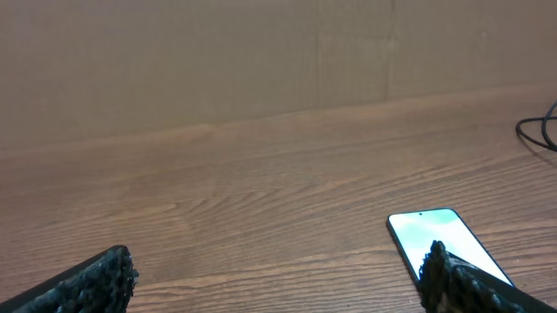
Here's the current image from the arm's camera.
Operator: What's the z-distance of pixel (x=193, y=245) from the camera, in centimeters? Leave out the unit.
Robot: 33.2
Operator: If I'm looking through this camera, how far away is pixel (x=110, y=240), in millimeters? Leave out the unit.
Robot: 352
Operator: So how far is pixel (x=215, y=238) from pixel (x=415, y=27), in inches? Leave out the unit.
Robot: 21.0
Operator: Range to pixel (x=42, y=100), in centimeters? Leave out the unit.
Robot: 56.2
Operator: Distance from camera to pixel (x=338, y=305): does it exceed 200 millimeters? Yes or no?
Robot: Yes.
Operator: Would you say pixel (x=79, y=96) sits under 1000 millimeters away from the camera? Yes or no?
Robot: Yes.
